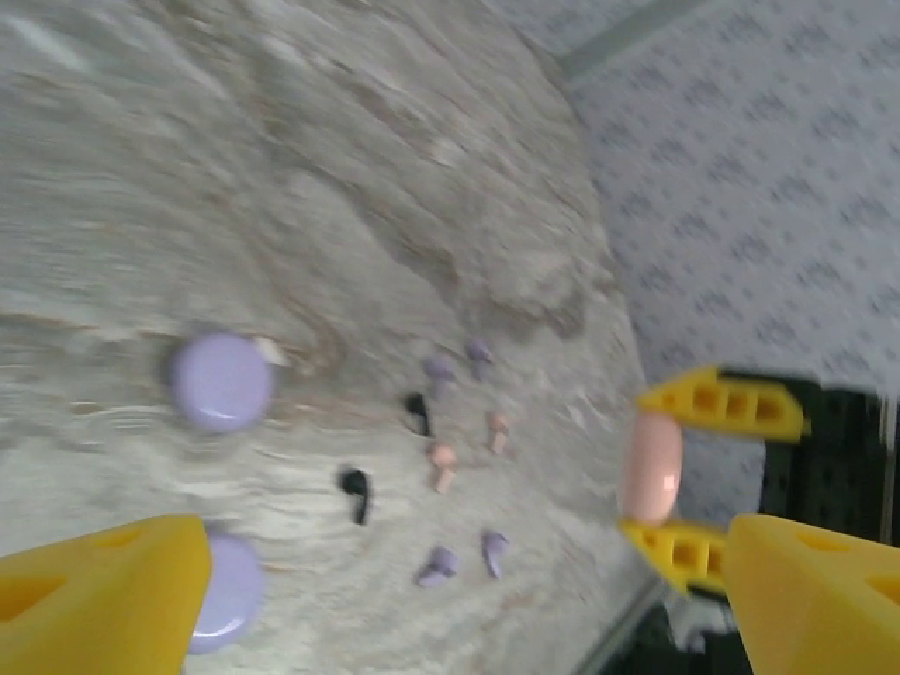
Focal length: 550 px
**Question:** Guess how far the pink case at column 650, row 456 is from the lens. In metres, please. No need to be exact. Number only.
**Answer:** 0.23

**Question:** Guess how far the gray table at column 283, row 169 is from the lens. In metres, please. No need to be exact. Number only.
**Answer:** 0.35

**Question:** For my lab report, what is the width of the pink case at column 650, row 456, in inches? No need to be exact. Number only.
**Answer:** 1

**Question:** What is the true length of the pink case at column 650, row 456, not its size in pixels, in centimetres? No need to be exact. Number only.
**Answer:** 4

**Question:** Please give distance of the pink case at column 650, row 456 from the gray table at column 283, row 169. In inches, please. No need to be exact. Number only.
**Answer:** 11

